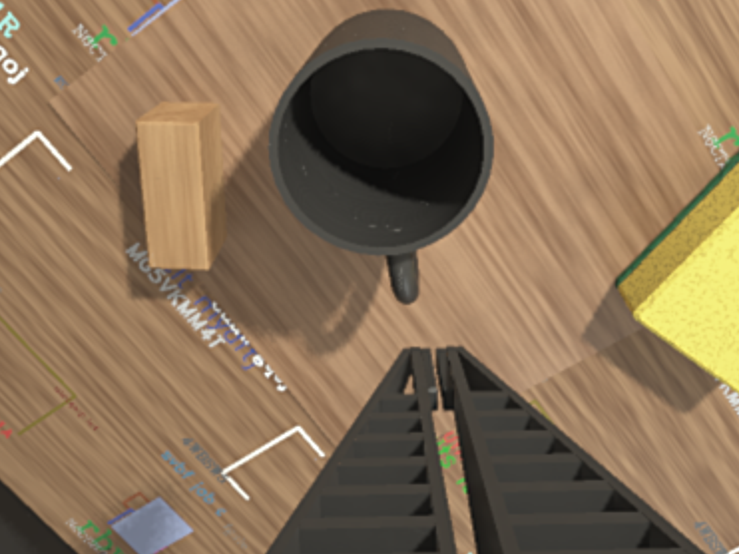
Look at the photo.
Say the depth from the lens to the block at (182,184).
30.2 centimetres.

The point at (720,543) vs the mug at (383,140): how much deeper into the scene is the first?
9.8 centimetres.

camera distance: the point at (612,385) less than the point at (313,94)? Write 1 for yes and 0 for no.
0

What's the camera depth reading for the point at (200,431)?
40.6 centimetres.

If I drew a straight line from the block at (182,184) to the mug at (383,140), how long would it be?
9.0 centimetres.

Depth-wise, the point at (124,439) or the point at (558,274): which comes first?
The point at (558,274).

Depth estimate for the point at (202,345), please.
38.3 centimetres.

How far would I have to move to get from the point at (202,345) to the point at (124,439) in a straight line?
7.7 centimetres.

